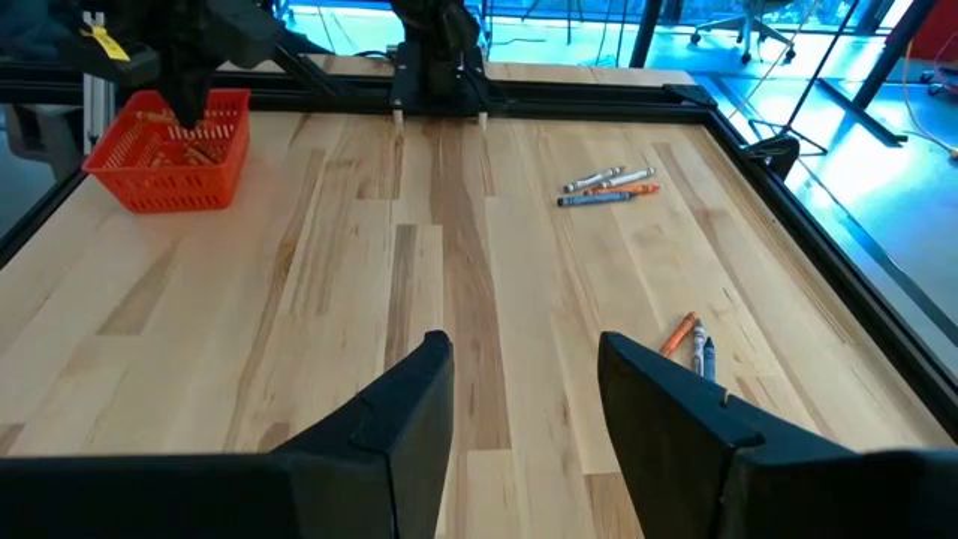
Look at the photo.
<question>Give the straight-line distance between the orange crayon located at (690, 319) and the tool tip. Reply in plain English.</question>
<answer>About 33.4cm.</answer>
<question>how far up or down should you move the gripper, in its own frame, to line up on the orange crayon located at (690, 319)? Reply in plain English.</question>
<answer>You'd move 12.5cm down.</answer>
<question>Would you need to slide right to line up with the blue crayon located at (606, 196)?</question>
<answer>Yes</answer>
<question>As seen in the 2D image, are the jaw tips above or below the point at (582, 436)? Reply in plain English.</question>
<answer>The jaw tips appear above the point at (582, 436) in the 2D image.</answer>
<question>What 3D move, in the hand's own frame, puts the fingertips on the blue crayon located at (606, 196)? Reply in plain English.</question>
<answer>It's 11.5cm right, 5.5cm down and 41.8cm forward.</answer>
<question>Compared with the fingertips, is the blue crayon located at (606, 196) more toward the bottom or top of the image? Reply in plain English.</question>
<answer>The blue crayon located at (606, 196) is closer to the top edge than the fingertips.</answer>
